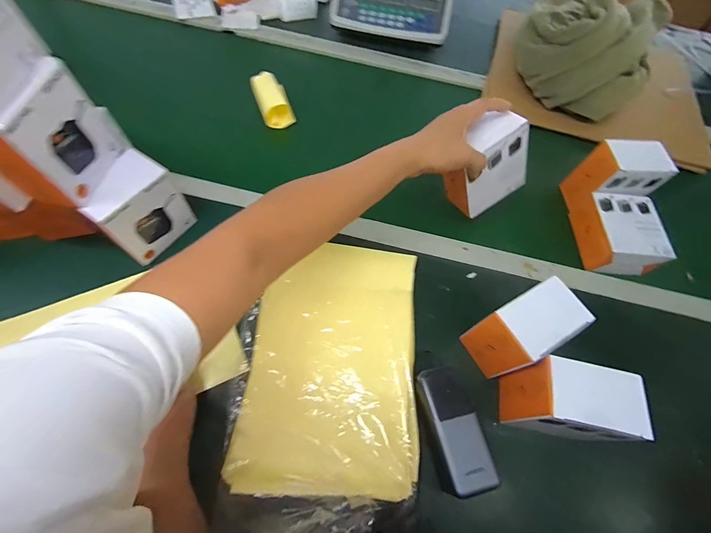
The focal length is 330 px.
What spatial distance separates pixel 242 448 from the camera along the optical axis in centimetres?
36.8

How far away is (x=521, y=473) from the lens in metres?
0.67

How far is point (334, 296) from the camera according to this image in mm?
475

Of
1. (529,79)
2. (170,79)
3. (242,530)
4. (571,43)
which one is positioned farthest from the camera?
(170,79)

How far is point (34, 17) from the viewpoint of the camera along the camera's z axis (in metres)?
0.70

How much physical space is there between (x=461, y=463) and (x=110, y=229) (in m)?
0.47

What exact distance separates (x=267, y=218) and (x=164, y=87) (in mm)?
750

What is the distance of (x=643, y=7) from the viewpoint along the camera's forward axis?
1.986 ft

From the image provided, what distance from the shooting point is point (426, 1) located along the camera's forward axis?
0.69 metres

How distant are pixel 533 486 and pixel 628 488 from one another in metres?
0.18

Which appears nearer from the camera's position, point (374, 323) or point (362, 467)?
point (362, 467)

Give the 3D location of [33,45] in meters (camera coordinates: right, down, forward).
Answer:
(-0.295, -0.202, 0.306)

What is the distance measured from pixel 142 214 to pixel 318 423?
0.34 m

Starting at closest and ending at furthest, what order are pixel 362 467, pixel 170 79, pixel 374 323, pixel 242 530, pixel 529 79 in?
pixel 242 530 → pixel 362 467 → pixel 374 323 → pixel 529 79 → pixel 170 79

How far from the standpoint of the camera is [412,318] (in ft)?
1.52

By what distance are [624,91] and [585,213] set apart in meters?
0.28

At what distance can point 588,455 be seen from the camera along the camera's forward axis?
1.913 feet

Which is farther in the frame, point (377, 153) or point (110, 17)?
point (110, 17)

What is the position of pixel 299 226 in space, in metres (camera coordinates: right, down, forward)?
(-0.054, -0.039, 0.318)

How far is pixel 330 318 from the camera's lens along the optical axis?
46.1 cm

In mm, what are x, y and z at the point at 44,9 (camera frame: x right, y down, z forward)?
(-654, -540, 701)

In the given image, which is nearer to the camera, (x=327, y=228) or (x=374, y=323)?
(x=327, y=228)

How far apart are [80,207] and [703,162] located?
1.04 metres
